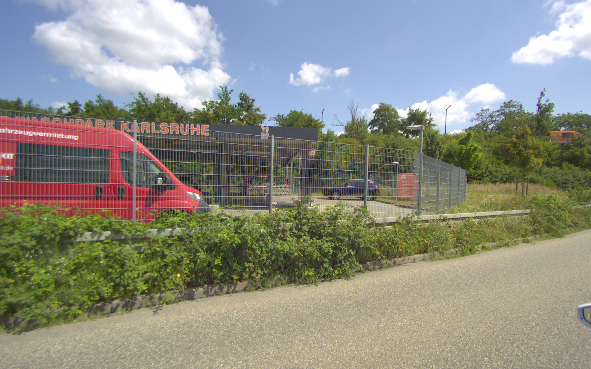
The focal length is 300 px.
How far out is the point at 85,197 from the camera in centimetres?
584

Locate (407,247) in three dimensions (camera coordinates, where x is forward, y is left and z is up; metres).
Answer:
(6.25, -2.26, -1.20)

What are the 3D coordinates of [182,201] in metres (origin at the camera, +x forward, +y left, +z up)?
(6.74, 2.58, -0.32)

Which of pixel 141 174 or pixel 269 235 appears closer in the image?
pixel 269 235

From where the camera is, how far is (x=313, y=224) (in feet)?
18.3

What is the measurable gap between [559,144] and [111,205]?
5411 cm

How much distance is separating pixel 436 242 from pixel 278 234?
3.88 meters

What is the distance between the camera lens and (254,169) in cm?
3744

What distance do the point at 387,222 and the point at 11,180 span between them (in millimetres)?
7209

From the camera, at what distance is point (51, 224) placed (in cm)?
358

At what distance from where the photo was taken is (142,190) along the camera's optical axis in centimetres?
631

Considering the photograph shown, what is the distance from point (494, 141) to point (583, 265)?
42522 mm

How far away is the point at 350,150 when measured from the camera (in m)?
42.4

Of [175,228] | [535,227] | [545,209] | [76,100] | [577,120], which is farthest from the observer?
[577,120]

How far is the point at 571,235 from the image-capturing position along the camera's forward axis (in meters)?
9.79

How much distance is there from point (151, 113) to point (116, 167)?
152ft

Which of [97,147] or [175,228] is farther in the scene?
[97,147]

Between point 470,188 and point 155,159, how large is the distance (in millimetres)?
23761

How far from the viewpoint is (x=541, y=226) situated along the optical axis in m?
10.3

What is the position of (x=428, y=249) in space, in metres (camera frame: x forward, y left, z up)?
(6.72, -2.90, -1.33)

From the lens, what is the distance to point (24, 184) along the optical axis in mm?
5351

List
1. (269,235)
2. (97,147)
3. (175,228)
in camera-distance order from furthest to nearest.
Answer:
(97,147)
(269,235)
(175,228)

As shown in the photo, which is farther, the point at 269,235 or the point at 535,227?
the point at 535,227
